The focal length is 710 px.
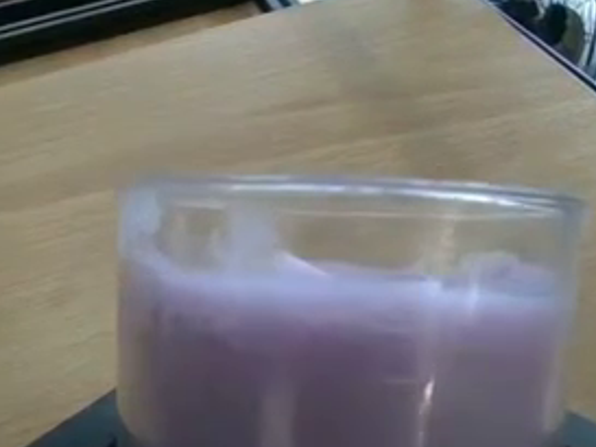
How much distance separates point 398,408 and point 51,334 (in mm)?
87

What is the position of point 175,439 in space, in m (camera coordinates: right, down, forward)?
(-0.012, 0.021, 0.067)

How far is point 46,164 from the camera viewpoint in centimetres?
16.9

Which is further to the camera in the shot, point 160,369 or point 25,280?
point 25,280

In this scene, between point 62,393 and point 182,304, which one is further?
point 62,393

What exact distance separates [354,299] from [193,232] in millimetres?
17

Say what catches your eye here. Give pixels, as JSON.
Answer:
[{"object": "glass jar", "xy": [343, 426]}]

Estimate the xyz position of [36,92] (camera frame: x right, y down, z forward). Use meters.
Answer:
(-0.072, -0.036, 0.193)

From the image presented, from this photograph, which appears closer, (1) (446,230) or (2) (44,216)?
(1) (446,230)

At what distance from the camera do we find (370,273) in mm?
64

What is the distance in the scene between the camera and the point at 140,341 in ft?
0.232

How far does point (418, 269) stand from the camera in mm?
64

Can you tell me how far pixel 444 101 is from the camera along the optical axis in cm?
17.2

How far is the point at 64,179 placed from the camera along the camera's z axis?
0.164 metres

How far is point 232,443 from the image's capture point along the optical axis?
64 mm

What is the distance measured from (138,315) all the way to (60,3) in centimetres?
55.6

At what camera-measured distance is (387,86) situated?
7.04 inches

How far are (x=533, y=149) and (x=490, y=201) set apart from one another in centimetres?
9.6
